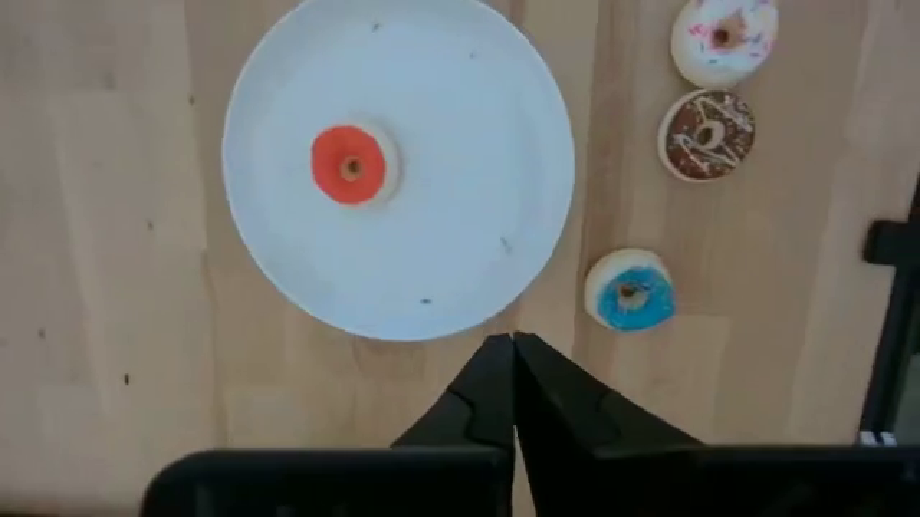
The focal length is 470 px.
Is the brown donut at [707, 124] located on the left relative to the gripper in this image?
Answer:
no
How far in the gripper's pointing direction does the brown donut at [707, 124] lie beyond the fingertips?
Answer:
15.8 cm from the fingertips.
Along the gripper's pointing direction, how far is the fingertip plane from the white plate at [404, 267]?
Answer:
Approx. 16.1 cm.
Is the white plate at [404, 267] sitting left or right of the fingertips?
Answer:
Left, judging by the image.
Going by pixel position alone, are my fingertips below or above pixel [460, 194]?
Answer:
In the photo, the fingertips are below pixel [460, 194].
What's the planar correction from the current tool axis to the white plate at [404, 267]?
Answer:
It's 4.6 cm to the left and 4.1 cm down.
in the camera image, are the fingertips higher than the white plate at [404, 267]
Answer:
No.
